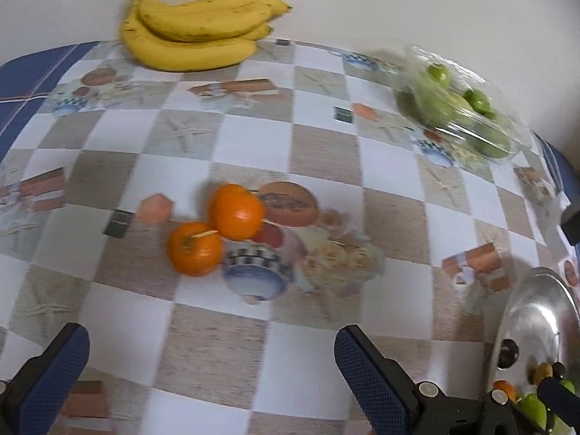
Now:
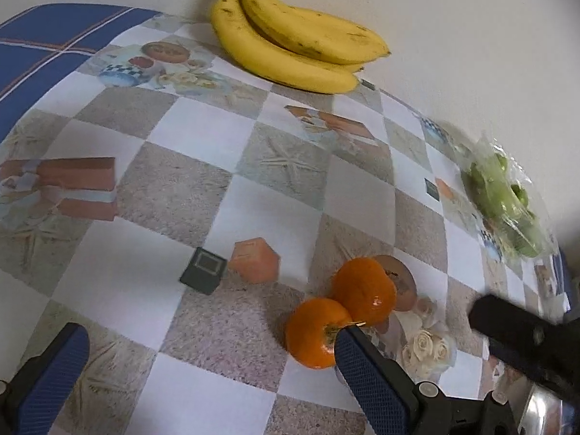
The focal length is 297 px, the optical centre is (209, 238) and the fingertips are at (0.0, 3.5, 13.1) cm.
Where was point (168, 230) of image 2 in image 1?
[96, 203]
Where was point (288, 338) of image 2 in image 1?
[168, 255]
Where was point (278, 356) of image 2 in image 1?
[173, 274]
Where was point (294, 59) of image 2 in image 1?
[191, 48]
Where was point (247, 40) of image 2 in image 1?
[150, 47]
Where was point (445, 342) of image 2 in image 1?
[365, 250]
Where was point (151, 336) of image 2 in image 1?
[86, 272]
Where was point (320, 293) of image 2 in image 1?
[202, 221]
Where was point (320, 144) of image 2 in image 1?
[214, 110]
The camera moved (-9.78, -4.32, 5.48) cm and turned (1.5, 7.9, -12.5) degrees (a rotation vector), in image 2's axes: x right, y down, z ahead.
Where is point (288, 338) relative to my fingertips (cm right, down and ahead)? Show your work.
In image 1: (168, 255)
Lens distortion: small
With the camera's turn undone = (168, 255) rotated by (-1.5, -7.9, 12.5) degrees = (122, 249)
Disparity in x = 122 − 288 = -166 px
Pixels from centre = 122 − 209 = -87 px
Depth = (focal length × move right − pixels from centre × move ahead) / disparity = (297 × (-9.78) − (-87) × 5.48) / (-166) = (-2904.66 − (-476.76)) / (-166) = -2427.9 / (-166) = 14.6 cm
Right of the camera ≈ 4.2 cm
Down from the camera ≈ 5.3 cm
Offset = (right, down, depth) − fingertips = (4.2, 5.3, 14.6) − (0.0, 3.5, 13.1) = (4.2, 1.8, 1.5) cm
If I closed now, would that point be between the fingertips? no
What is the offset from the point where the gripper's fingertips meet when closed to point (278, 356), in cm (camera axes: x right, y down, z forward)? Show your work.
In image 1: (173, 274)
Lens distortion: small
With the camera's turn undone = (173, 274) rotated by (-1.5, -7.9, 12.5) degrees = (122, 270)
Disparity in x = 122 − 278 = -156 px
Pixels from centre = 122 − 209 = -87 px
Depth = (focal length × move right − pixels from centre × move ahead) / disparity = (297 × (-9.78) − (-87) × 5.48) / (-156) = (-2904.66 − (-476.76)) / (-156) = -2427.9 / (-156) = 15.6 cm
Right of the camera ≈ 3.9 cm
Down from the camera ≈ 6.7 cm
Offset = (right, down, depth) − fingertips = (3.9, 6.7, 15.6) − (0.0, 3.5, 13.1) = (3.9, 3.2, 2.5) cm
If I closed now, would that point be between the fingertips? no
